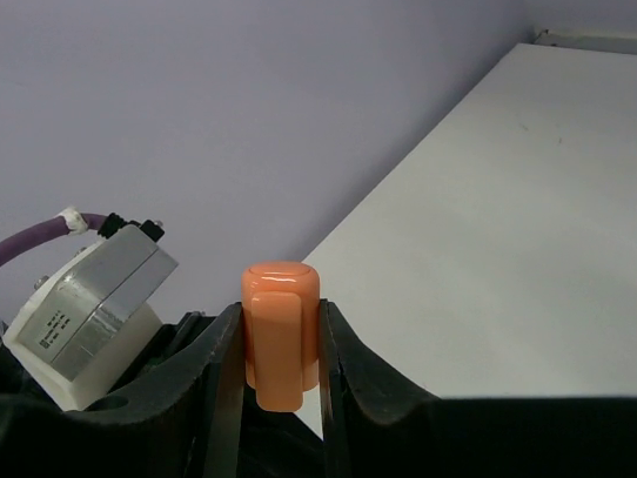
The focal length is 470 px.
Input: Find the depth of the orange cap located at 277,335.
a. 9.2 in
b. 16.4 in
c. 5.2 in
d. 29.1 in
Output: c. 5.2 in
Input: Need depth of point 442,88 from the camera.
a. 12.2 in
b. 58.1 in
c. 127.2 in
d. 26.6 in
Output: d. 26.6 in
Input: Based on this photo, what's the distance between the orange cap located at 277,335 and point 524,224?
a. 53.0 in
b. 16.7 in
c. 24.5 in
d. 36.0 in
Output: b. 16.7 in
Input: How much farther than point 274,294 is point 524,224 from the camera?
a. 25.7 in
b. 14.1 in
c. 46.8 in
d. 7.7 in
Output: b. 14.1 in
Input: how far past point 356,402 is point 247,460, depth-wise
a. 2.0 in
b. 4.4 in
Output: b. 4.4 in
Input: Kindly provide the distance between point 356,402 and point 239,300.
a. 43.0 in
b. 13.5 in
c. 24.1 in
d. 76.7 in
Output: c. 24.1 in
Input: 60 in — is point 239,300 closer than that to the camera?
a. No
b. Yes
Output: b. Yes
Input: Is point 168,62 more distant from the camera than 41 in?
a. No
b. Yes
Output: a. No
